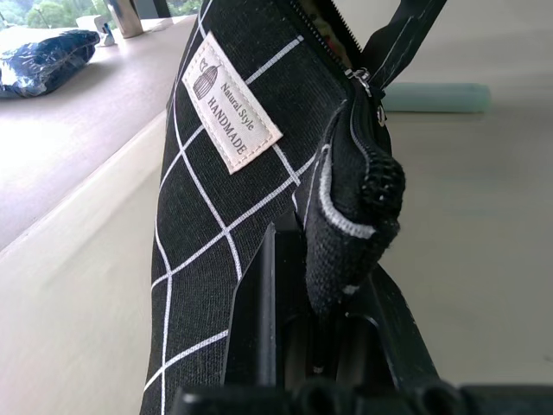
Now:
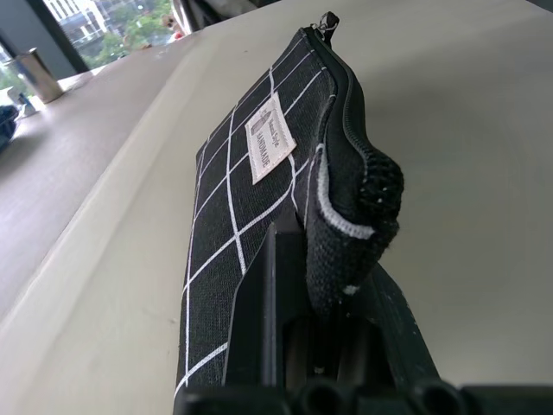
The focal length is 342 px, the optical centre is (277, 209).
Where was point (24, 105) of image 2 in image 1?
[106, 35]
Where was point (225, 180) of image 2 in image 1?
moved
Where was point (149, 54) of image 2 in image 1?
hidden
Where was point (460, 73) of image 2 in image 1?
[527, 105]
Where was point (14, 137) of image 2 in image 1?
[90, 62]
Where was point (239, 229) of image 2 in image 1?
moved
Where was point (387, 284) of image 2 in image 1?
on the gripper
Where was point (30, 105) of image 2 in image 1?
[111, 36]
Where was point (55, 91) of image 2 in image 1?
[136, 29]
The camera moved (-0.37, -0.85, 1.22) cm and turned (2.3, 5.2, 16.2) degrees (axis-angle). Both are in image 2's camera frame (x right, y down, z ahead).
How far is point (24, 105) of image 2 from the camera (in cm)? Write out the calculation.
Same point in image 1: (106, 35)
Lens distortion: small
Corrected for the turn = (106, 35) rotated by (-2.3, -5.2, -16.2) degrees = (26, 103)
Disparity in x = 26 - 24 = 2 px, too small to triangulate
Depth by eye ≈ 55.1 cm
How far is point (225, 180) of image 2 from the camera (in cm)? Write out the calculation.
Same point in image 1: it moved, so can't triangulate
Depth by eye ≈ 17.5 cm
